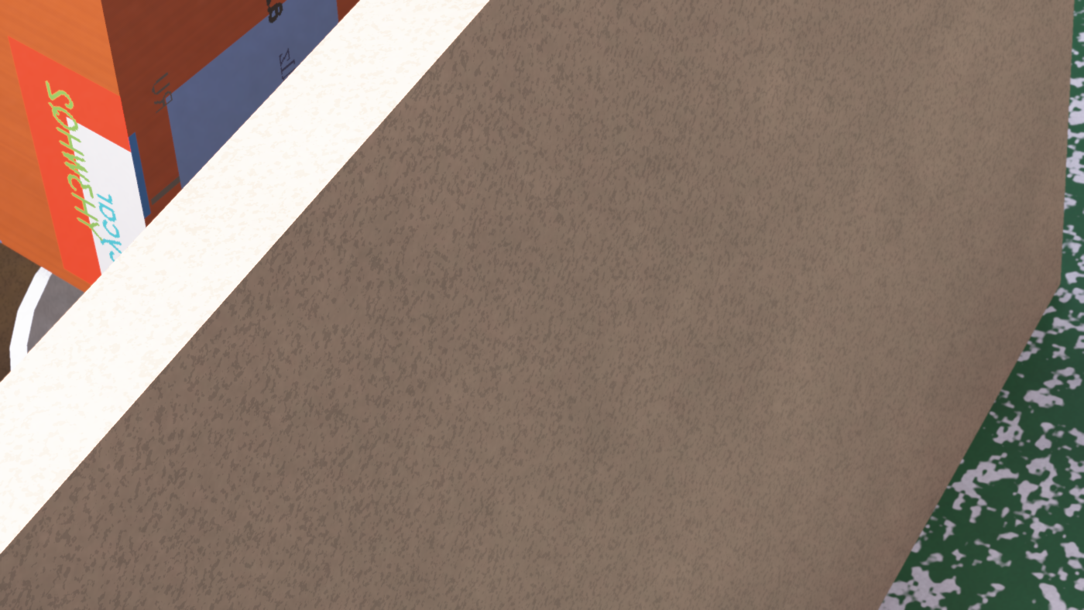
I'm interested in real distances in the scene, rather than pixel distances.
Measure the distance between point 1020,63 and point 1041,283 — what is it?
77mm

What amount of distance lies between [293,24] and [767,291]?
0.089 metres

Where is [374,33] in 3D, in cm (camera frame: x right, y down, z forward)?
(-1.8, -2.9, 24.1)

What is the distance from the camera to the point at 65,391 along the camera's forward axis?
0.682ft

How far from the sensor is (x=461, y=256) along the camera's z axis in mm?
253

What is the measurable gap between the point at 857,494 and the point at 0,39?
0.196 metres

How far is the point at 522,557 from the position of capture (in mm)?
291

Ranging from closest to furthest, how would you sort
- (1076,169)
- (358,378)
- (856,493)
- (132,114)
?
(358,378) < (132,114) < (856,493) < (1076,169)

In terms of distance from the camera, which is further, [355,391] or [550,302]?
[550,302]

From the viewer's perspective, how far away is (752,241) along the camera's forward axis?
33.1 cm

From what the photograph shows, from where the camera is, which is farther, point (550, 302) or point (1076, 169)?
point (1076, 169)

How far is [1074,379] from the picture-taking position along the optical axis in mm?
485

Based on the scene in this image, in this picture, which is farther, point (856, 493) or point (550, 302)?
point (856, 493)

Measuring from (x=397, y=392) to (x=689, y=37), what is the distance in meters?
0.071

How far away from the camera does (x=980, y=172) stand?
426mm

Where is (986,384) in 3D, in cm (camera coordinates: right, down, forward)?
(9.5, 1.7, 47.4)

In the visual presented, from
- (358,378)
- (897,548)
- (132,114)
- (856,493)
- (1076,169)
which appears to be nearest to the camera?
(358,378)

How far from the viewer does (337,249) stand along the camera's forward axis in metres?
0.230

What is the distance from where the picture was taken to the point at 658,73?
28.6 cm

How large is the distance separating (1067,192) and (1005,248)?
0.078 metres

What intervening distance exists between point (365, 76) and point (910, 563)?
0.825 feet

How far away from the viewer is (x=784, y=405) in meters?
0.364

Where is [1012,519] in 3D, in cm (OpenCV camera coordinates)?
(9.8, 4.4, 46.0)
